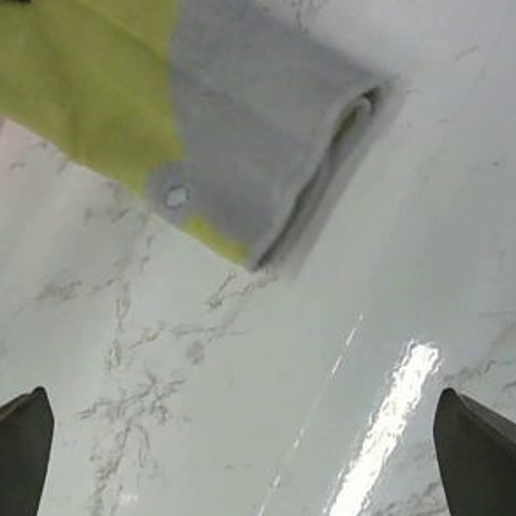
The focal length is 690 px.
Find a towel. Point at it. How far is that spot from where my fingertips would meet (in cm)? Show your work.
Where the fingertips would meet: pixel (239, 411), depth ~ 14.9 cm
Towel: pixel (164, 83), depth ~ 40.3 cm
Forward = object depth - fingertip depth = 40.3 - 14.9 = 25.4 cm
Right of the fingertips ~ -4.7 cm
Down from the fingertips ~ -15.7 cm
Distance = sqrt(forward**2 + right**2 + down**2) = sqrt(25.4**2 + (-4.7)**2 + (-15.7)**2) = 30.2 cm
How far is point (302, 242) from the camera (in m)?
0.371
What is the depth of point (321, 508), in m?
0.339
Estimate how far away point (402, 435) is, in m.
0.324
